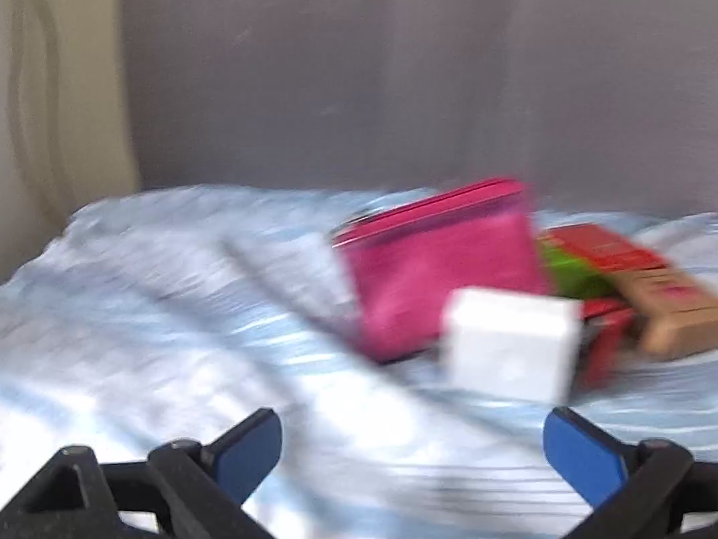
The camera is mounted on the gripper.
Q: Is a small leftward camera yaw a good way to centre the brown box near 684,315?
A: No.
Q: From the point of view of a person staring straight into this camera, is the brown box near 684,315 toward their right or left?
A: Left.
